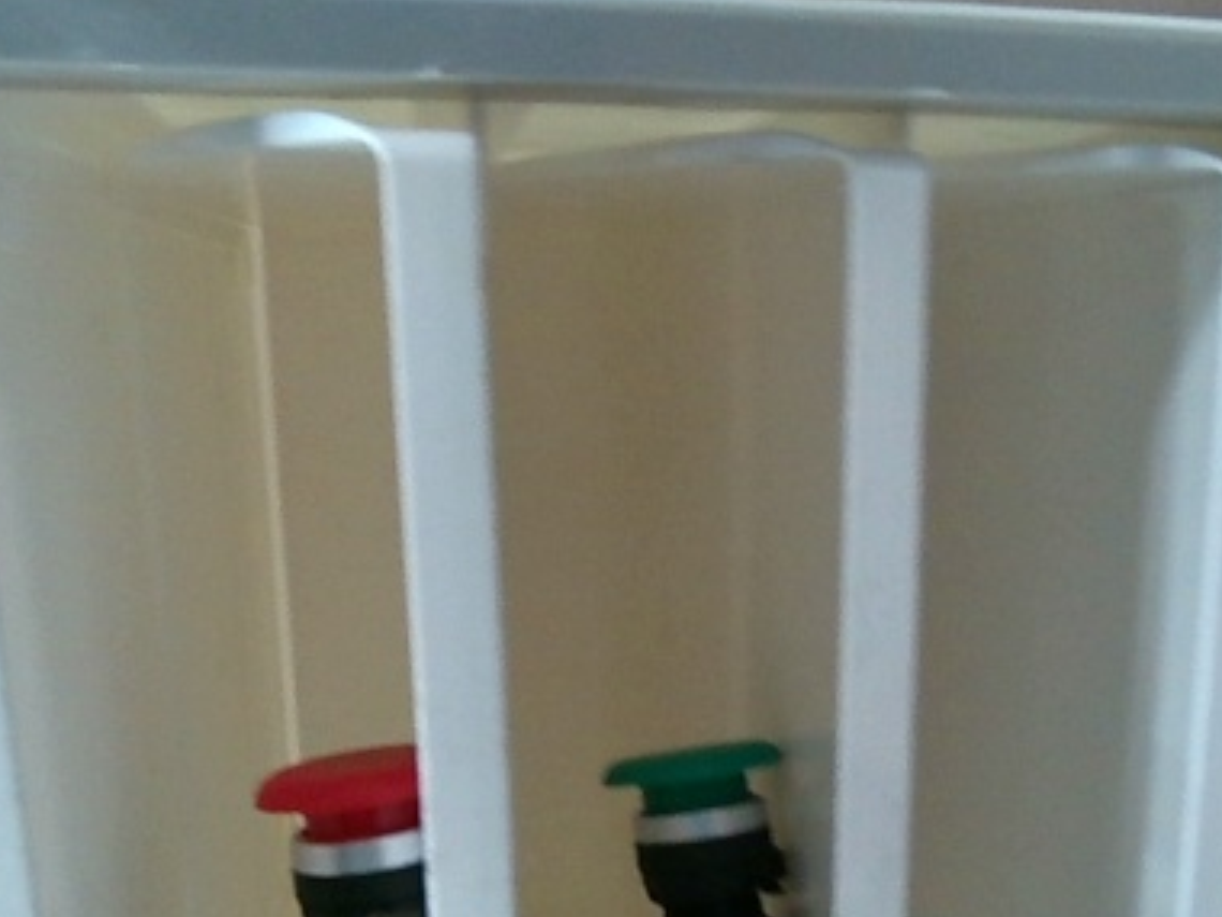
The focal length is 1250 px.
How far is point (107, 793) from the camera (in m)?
0.205
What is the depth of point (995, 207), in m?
0.240
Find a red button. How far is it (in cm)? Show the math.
Location: (352, 796)
Endpoints: (333, 753), (347, 839)
Span in pixels = sqrt((347 - 333)^2 + (839 - 753)^2) = 87 px
Real span ≈ 1.8 cm
Distance from the camera = focal length * real span / span in pixels = 1250 * 1.8 / 87 = 25.9 cm
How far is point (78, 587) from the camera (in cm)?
19.5
